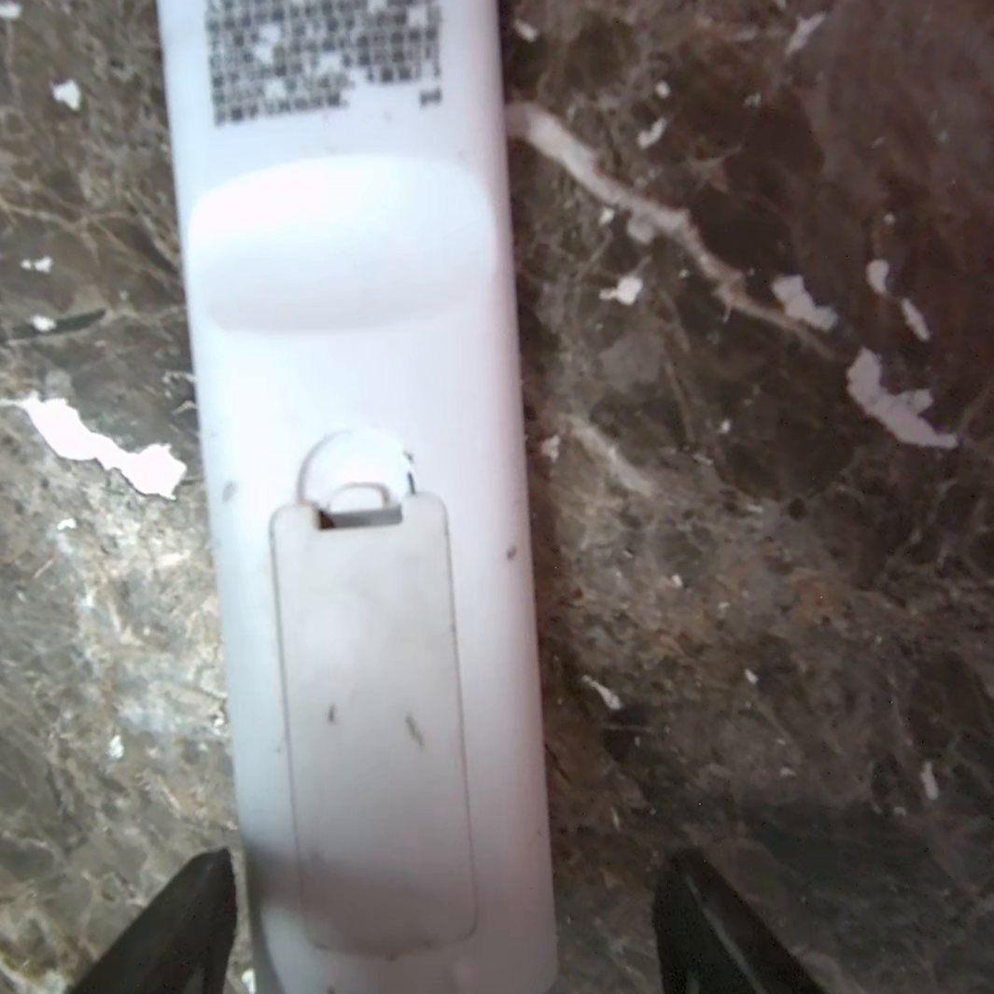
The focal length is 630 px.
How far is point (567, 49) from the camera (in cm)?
10.2
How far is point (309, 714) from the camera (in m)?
0.09
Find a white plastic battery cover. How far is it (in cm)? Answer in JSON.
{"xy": [327, 52], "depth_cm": 8.4}
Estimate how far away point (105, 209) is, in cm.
10.7
